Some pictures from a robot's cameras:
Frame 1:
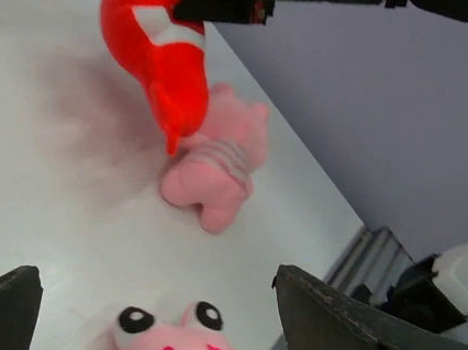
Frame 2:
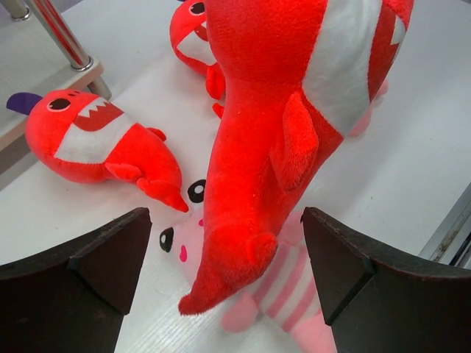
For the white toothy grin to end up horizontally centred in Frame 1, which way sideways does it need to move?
right
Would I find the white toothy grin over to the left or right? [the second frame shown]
left
